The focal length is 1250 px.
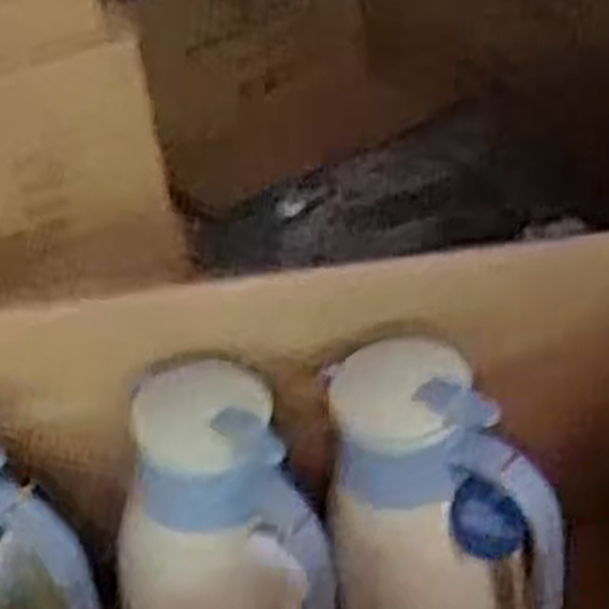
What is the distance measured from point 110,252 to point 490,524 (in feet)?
1.69

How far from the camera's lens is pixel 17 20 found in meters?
1.02

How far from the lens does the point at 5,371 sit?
88.3 cm

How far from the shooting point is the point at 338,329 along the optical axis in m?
0.86

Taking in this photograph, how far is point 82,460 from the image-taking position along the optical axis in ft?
3.02

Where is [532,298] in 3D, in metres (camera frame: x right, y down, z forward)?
(0.159, -0.004, 0.870)

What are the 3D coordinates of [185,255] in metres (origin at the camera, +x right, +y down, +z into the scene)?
(-0.114, -0.047, 1.187)

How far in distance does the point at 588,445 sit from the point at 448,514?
0.23 m

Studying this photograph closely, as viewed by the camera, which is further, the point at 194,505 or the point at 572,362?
the point at 572,362

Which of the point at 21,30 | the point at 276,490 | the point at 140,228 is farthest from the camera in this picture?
the point at 140,228

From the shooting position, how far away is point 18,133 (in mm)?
1075

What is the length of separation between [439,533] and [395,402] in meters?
0.09

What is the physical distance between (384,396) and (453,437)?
2.36 inches

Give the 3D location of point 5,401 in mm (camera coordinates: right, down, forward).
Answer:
(-216, 70, 899)

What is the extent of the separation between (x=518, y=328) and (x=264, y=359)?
0.18 meters

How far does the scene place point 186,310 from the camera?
0.85 metres

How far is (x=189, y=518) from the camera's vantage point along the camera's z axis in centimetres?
78.7

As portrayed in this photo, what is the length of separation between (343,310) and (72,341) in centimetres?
19.1

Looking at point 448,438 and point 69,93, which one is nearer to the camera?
point 448,438

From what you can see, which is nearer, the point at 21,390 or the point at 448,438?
the point at 448,438

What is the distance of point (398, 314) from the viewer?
0.86 meters

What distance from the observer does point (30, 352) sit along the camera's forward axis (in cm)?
87.6

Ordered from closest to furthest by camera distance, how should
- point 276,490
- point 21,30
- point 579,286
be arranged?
point 276,490
point 579,286
point 21,30
